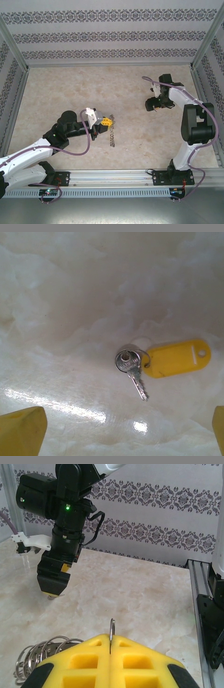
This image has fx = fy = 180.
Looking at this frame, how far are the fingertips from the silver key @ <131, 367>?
0.043 meters.
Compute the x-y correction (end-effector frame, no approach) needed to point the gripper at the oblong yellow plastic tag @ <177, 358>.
Right by 0.033 meters; up by 0.010 meters.
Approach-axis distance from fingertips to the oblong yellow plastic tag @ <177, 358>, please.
0.042 meters.
